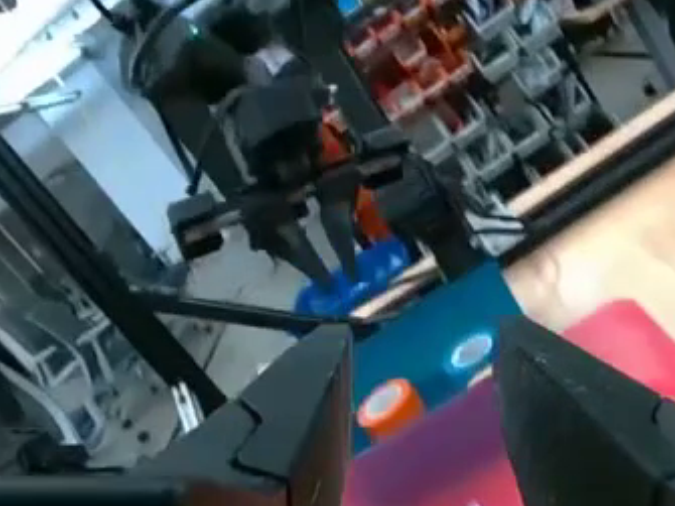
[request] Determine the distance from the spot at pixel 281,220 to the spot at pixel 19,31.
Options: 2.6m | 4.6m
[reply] 4.6m
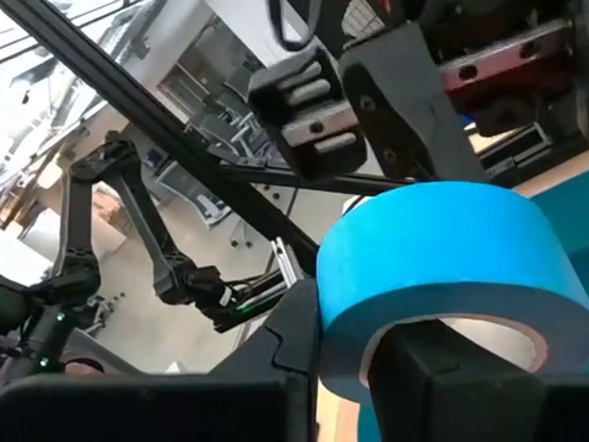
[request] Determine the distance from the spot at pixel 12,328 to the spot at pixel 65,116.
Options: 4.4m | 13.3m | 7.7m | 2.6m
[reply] 4.4m
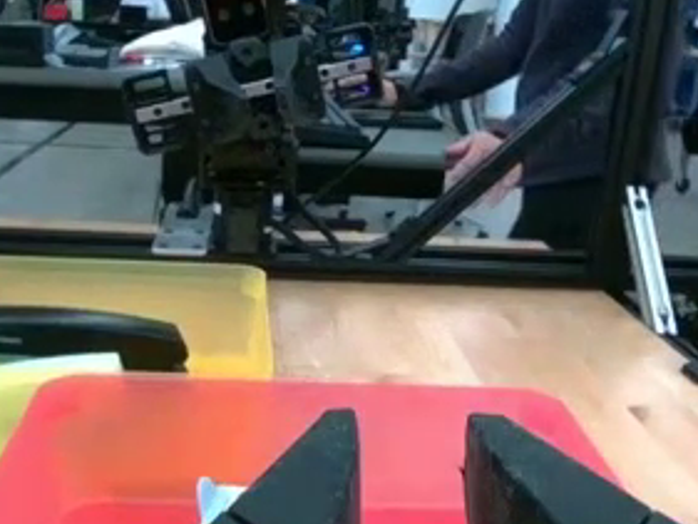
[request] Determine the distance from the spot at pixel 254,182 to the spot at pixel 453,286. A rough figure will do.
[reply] 0.2m.
